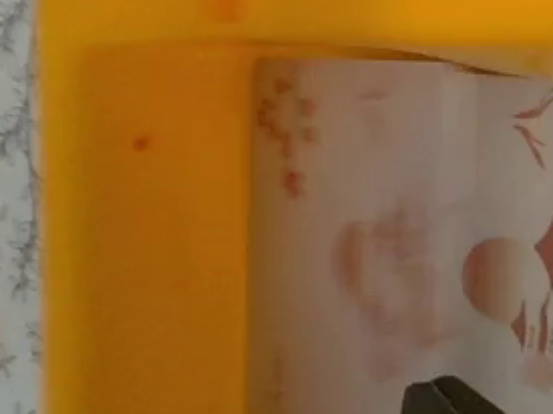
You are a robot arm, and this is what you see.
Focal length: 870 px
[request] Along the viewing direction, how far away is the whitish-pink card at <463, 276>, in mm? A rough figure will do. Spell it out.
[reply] one hundred thirty-one millimetres
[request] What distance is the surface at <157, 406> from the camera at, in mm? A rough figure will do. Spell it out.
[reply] one hundred forty-one millimetres
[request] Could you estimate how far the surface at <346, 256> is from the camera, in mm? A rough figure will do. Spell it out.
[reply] one hundred forty millimetres
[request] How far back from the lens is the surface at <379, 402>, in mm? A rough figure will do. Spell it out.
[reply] one hundred forty-two millimetres
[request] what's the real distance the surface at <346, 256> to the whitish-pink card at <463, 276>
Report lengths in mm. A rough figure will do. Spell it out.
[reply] eighteen millimetres
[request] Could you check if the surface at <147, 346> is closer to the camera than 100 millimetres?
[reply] no
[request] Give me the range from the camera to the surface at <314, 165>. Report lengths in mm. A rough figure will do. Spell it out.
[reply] one hundred forty-one millimetres
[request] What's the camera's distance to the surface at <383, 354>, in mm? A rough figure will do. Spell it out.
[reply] one hundred forty millimetres
